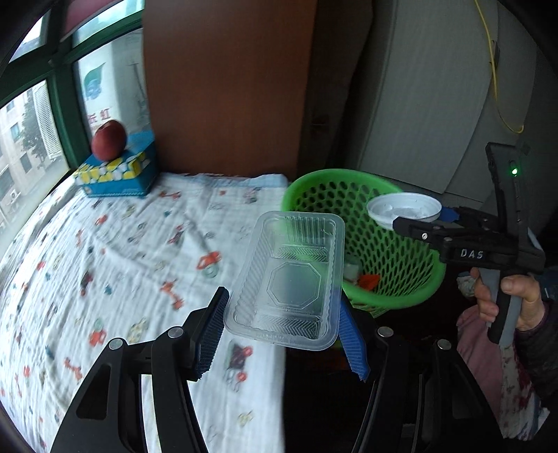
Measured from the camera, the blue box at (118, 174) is 327 mm away.
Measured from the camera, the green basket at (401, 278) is 356 mm away.
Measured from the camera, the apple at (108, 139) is 297 mm away.
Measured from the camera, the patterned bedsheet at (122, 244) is 301 mm away.
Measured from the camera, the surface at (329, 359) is 437 mm away.
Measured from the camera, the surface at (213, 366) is 198 mm away.
